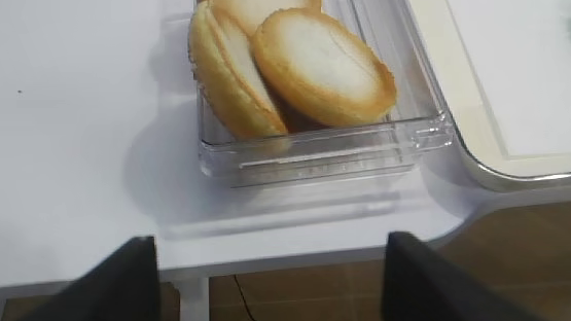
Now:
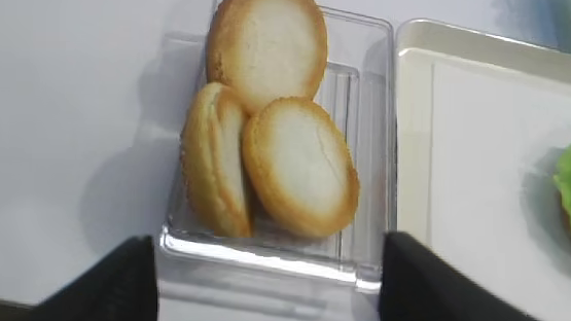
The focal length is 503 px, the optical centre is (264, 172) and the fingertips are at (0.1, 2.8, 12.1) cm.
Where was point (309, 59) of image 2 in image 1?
out of view
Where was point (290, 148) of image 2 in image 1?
[305, 49]
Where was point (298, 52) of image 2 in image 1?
out of view
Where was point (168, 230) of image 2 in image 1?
[205, 148]
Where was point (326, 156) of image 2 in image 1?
[347, 53]
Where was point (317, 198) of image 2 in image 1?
[348, 86]
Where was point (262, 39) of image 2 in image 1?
out of view
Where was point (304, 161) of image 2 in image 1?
[323, 57]
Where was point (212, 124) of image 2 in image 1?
[212, 26]
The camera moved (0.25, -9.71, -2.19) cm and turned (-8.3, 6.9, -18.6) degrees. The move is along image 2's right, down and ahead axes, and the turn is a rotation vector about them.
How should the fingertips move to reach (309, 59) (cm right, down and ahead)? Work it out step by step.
Match in image 1: out of view, so can't triangulate
Depth ~ 36.2 cm
Right of the camera = (x - centre x) * depth / focal length = (309 - 264) * 36.2 / 503 = 3.2 cm
Down from the camera = (y - centre y) * depth / focal length = (59 - 172) * 36.2 / 503 = -8.1 cm
Offset = (right, down, depth) - fingertips = (3.2, -8.1, 36.2) - (0.1, 2.8, 12.1) = (3.1, -10.9, 24.1) cm
Would closing now pinch that exact spot? no
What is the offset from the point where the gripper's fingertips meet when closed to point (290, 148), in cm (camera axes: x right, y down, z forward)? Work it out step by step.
Match in image 1: (305, 49)
Lens distortion: small
Without the rotation = (305, 49) rotated by (8.3, -6.9, 18.6) degrees = (296, -18)
Parallax in y = -18 - 148 = -166 px
Pixels from centre = -18 - 172 = -190 px
Depth = (focal length * move down - pixels from centre * move ahead) / parallax = (503 * (-9.71) - (-190) * (-2.19)) / (-166) = (-4884.13 - 416.1) / (-166) = -5300.23 / (-166) = 31.9 cm
Right of the camera = (x - centre x) * depth / focal length = (290 - 264) * 31.9 / 503 = 1.6 cm
Down from the camera = (y - centre y) * depth / focal length = (148 - 172) * 31.9 / 503 = -1.5 cm
Offset = (right, down, depth) - fingertips = (1.6, -1.5, 31.9) - (0.1, 2.8, 12.1) = (1.5, -4.3, 19.8) cm
Would closing now pinch that exact spot? no
